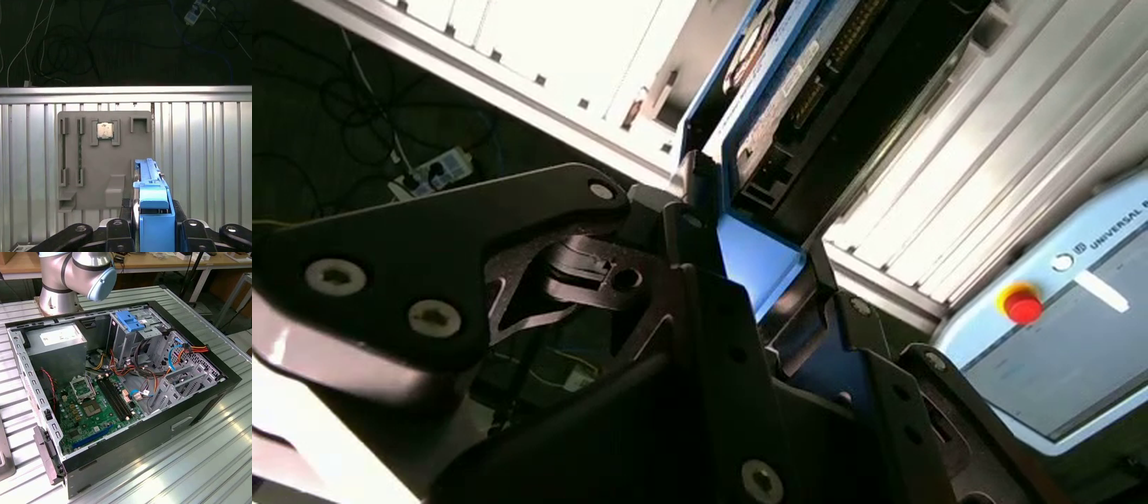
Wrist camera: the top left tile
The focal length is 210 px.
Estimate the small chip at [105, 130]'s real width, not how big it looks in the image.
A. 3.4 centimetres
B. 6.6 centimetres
A
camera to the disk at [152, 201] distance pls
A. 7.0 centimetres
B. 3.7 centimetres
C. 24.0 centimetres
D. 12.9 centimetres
D
